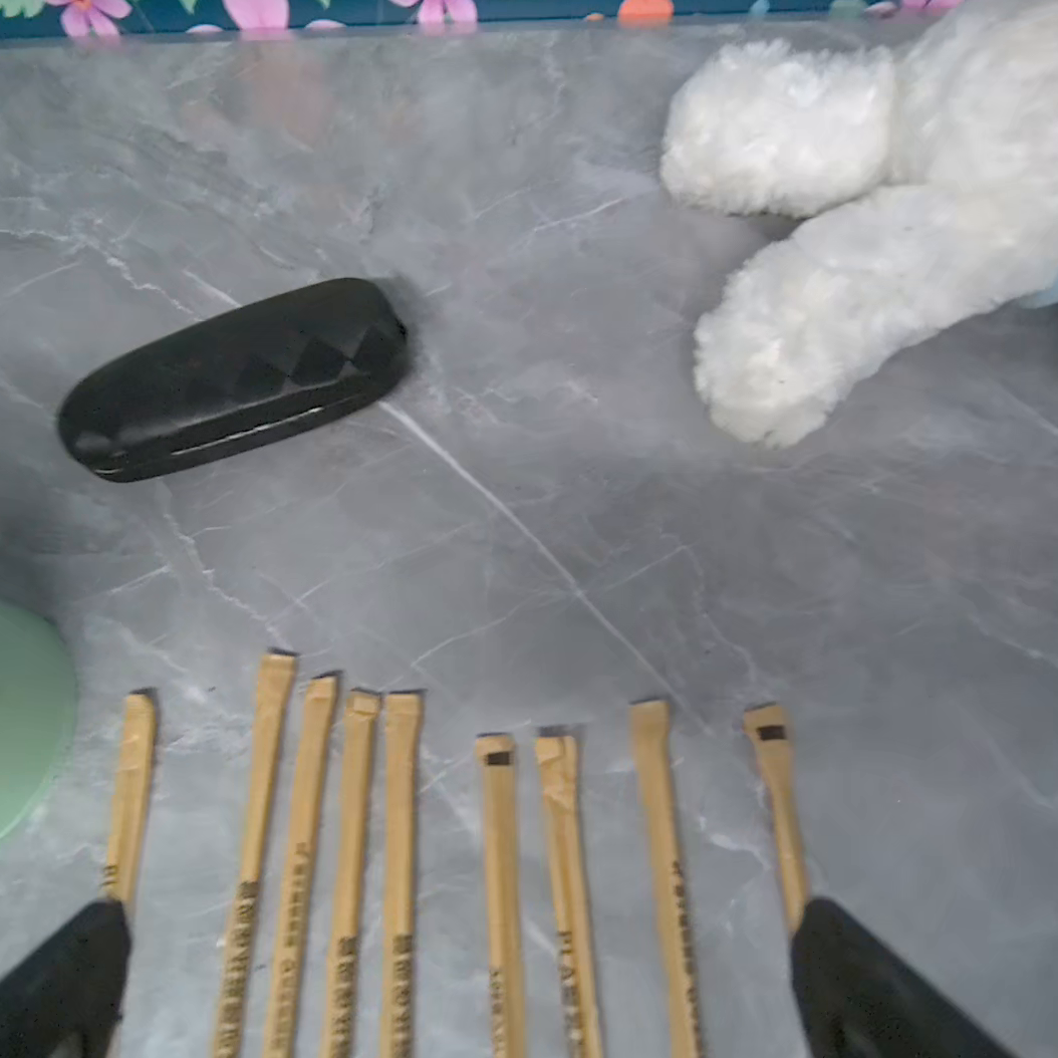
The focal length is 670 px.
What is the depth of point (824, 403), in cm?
27.3
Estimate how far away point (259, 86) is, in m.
0.424
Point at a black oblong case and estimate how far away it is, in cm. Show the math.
Pixel: (306, 354)
Edges: (64, 440), (403, 324)
Size in the image = sqrt((403 - 64)**2 + (440 - 324)**2) = 358 px
True size ~ 16.4 cm
Distance = focal length * true size / size in the image = 670 * 16.4 / 358 = 30.7 cm
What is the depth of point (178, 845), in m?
0.273
